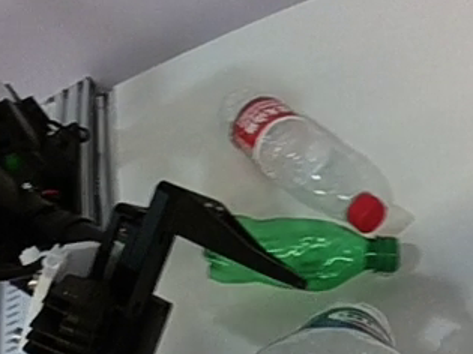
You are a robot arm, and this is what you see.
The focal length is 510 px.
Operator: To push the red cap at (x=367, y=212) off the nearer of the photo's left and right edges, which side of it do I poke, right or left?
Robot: left
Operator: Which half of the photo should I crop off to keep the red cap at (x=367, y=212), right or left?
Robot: left
